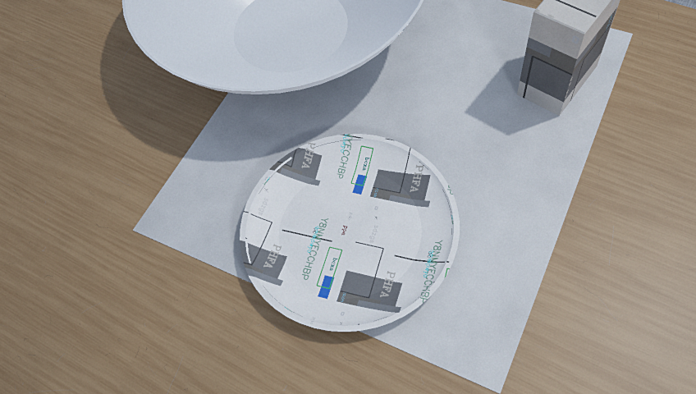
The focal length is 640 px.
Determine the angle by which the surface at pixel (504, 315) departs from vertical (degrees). 90
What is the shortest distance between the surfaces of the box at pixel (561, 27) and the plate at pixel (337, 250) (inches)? 3.6
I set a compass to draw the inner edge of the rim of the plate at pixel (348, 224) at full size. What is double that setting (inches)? 5.4
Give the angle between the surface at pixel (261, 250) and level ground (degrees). 21
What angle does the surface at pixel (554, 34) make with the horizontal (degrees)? 90
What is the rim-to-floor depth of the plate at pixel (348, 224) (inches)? 0.4
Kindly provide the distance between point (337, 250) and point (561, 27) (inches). 7.8
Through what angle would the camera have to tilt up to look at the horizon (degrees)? 60
